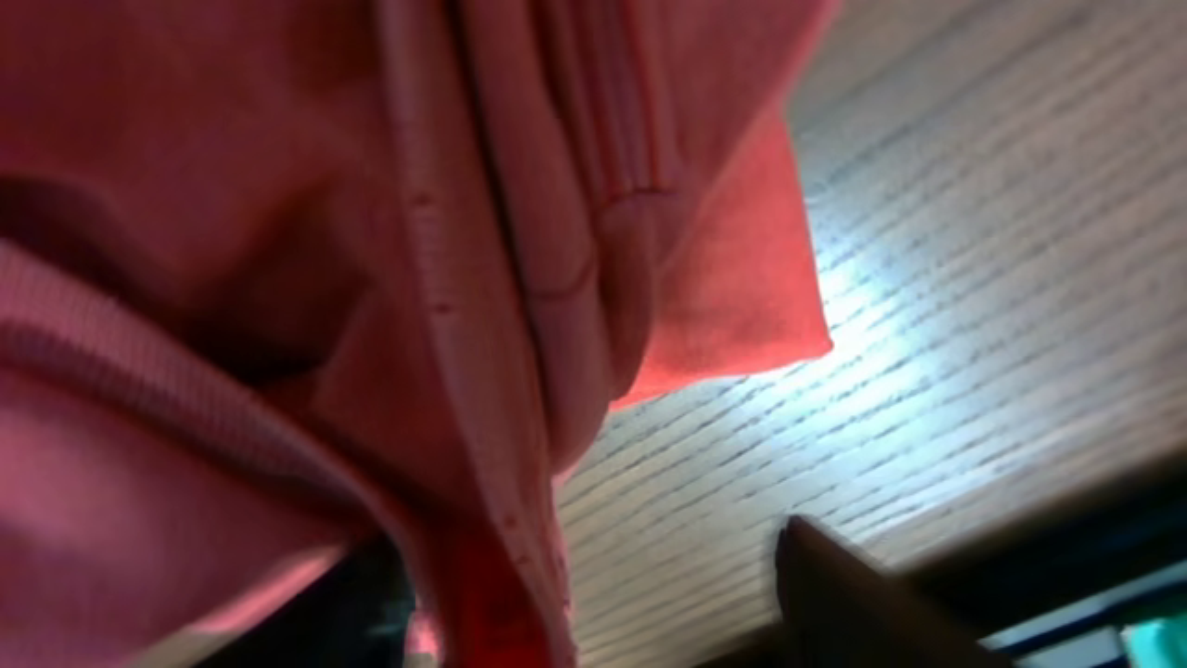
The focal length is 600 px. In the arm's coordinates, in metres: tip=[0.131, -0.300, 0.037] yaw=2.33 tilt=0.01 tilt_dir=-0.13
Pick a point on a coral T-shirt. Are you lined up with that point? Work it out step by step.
Coral T-shirt: at (279, 279)
Going straight down, the gripper lands at: (596, 383)
Error right in the image ~ -0.047 m
Error up in the image ~ 0.039 m
Image right, in the arm's axes = (cos(yaw), sin(yaw)) = (cos(2.33), sin(2.33)) = (-0.688, 0.725)
Image up, in the arm's axes = (-sin(yaw), cos(yaw)) = (-0.725, -0.688)
Move = error right * image right + error up * image up = -0.047 * (-0.688, 0.725) + 0.039 * (-0.725, -0.688) = (0.004, -0.061) m
Goal = tip + move = (0.131, -0.300) + (0.004, -0.061) = (0.135, -0.361) m
Distance to move = sqrt(0.004**2 + (-0.061)**2) = 0.061 m
Lined up (within 0.02 m)? 0.061 >= 0.02, so no
